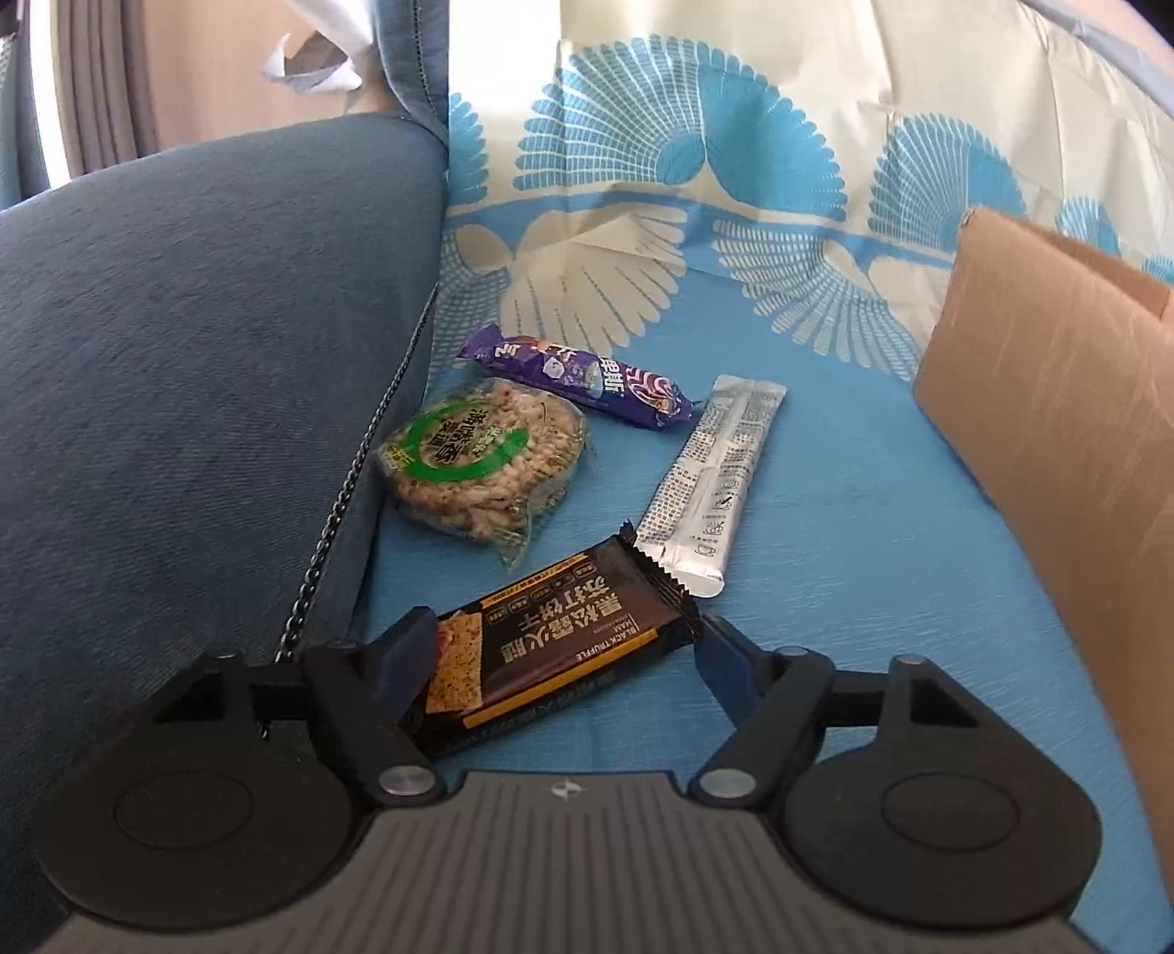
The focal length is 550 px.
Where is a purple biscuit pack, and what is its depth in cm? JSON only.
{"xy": [575, 379], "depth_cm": 25.6}
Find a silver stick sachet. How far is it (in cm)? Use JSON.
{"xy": [709, 481], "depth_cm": 21.8}
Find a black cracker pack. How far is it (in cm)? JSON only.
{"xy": [558, 649], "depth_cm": 15.4}
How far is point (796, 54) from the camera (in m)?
0.334
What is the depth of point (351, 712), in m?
0.073
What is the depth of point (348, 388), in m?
0.186
